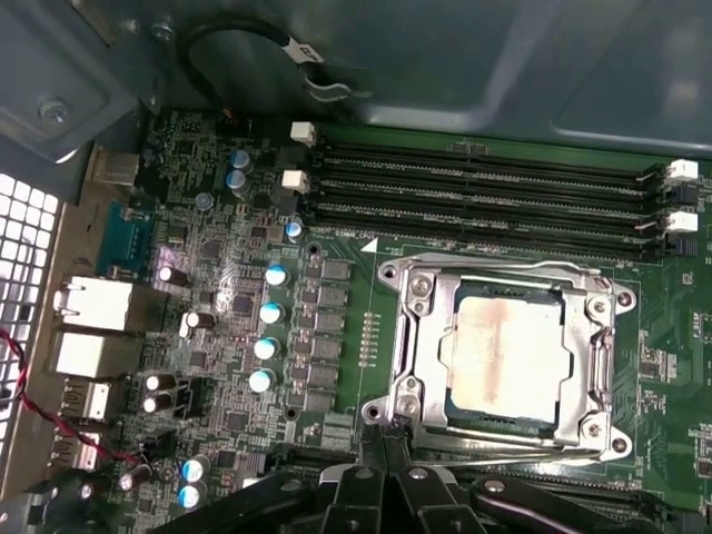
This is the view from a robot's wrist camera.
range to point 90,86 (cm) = 12.7
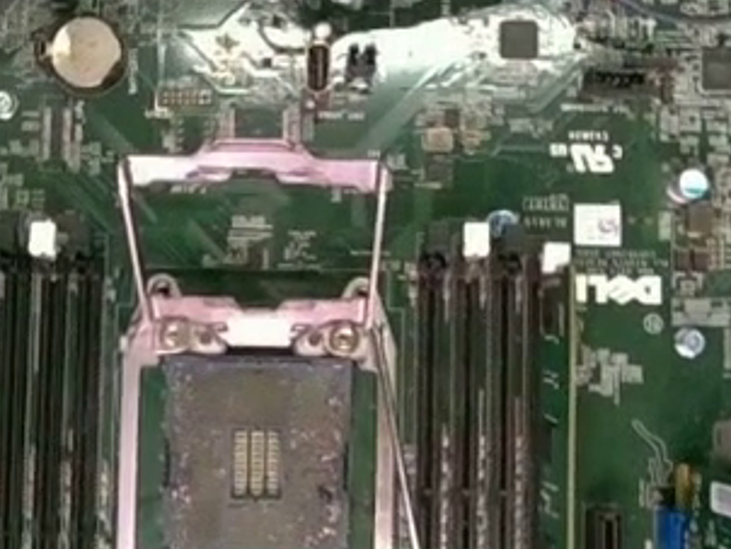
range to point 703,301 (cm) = 27.6
